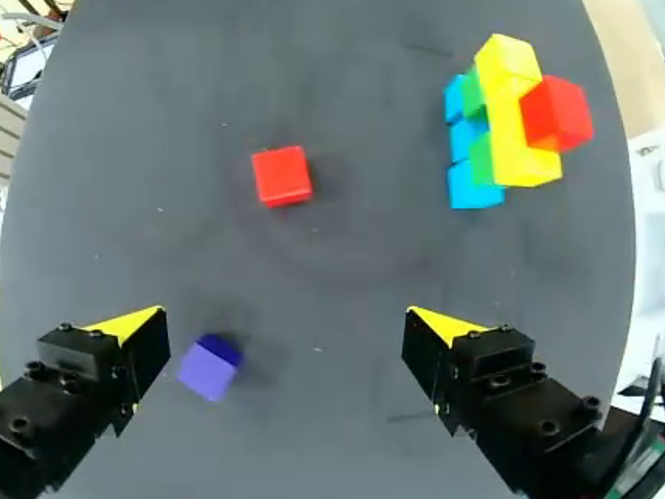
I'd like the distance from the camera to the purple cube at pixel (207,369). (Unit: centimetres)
18.0cm.
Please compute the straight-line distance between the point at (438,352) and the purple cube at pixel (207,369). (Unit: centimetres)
14.4cm.
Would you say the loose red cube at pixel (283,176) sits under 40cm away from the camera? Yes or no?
Yes.
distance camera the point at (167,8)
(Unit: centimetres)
20.8cm.
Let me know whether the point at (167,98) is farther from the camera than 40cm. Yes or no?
No.
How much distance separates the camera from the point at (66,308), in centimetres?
19.6cm.
